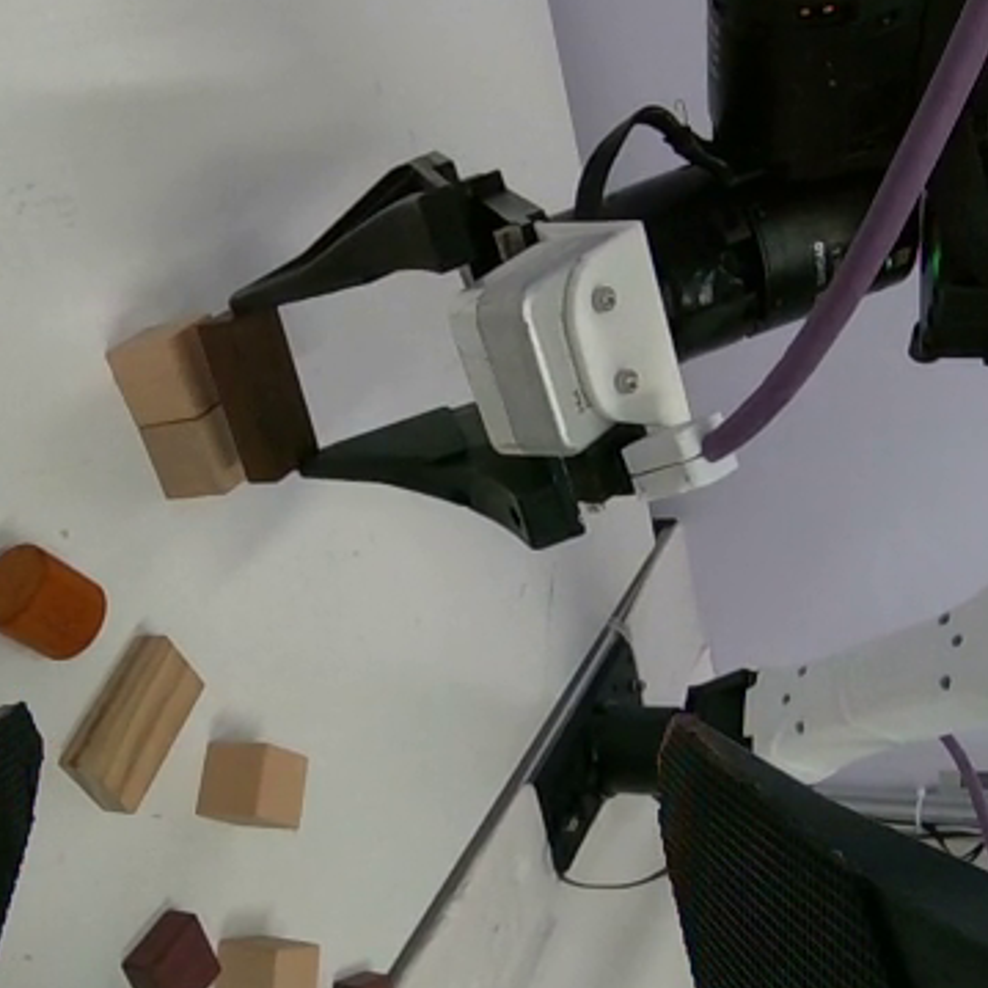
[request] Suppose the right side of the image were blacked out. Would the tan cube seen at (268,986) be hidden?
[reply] No.
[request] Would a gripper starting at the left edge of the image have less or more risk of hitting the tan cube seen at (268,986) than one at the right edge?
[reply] More.
